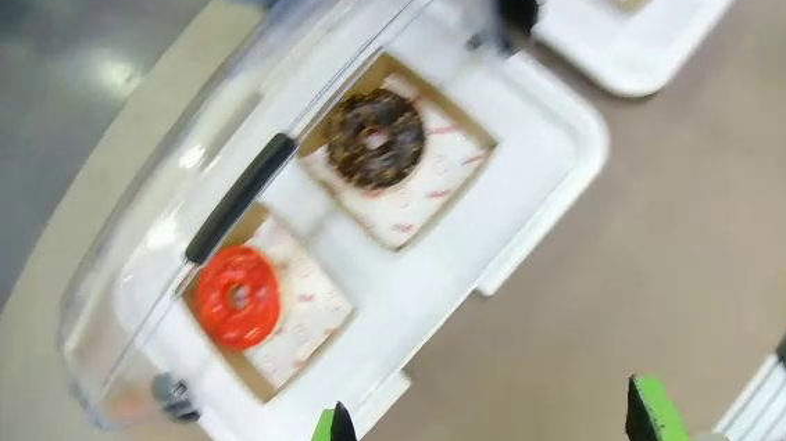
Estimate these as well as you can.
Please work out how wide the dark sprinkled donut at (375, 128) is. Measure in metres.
about 0.089 metres
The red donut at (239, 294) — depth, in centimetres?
about 43.7 centimetres
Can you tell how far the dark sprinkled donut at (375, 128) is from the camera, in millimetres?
about 432 millimetres
